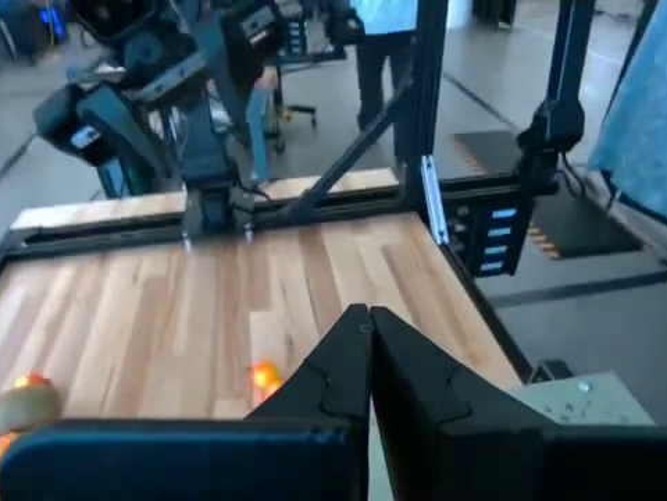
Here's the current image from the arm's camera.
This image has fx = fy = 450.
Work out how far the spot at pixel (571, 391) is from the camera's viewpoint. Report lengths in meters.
0.35 m

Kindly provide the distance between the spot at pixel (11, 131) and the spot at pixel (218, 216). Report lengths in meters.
3.77 m

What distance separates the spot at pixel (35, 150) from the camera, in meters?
3.27 m

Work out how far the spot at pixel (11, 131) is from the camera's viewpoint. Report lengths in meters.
3.55 m

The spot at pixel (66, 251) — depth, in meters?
0.76 m

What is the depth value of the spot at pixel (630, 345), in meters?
1.62 m

